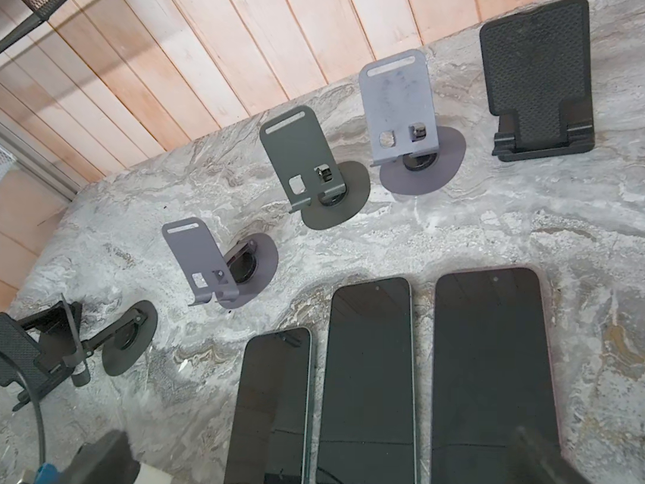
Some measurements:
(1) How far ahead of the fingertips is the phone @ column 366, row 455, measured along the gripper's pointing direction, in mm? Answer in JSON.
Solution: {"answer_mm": 115}
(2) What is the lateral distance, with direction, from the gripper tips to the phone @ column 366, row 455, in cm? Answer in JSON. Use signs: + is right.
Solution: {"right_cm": 2.9}
